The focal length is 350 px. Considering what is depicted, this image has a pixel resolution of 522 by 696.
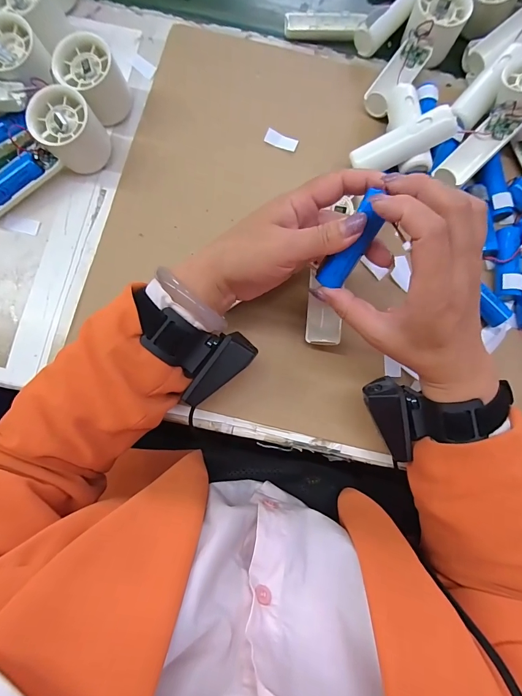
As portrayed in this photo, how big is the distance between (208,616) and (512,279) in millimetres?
381

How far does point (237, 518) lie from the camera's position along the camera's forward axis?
0.834ft

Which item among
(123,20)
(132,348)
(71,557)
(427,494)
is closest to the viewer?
(71,557)

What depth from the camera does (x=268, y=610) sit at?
0.222 m

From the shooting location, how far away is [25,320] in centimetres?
33.9

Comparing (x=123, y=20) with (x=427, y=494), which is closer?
(x=427, y=494)

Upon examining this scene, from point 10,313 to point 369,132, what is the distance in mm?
418

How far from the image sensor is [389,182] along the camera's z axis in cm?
21.8

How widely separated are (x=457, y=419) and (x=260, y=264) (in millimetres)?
182

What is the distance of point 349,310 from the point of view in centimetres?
25.5

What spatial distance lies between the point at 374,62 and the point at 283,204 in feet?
0.982

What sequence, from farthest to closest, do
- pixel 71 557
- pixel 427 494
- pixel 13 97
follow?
pixel 13 97 → pixel 427 494 → pixel 71 557

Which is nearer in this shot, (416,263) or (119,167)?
(416,263)

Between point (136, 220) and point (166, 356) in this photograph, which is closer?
point (166, 356)

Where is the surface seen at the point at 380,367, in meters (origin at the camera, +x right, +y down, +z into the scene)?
(0.118, 0.019, 0.341)

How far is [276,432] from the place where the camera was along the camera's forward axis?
333mm

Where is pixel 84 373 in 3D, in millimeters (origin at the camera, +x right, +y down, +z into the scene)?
(-128, 19, 251)

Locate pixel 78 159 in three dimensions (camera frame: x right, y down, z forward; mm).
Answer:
(-185, -190, 349)

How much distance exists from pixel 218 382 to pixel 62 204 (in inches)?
10.20

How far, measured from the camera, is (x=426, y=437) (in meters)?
0.279

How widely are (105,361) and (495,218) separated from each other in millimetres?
396

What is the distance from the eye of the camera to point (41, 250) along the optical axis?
0.351m

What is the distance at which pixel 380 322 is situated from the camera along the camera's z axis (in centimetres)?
24.7
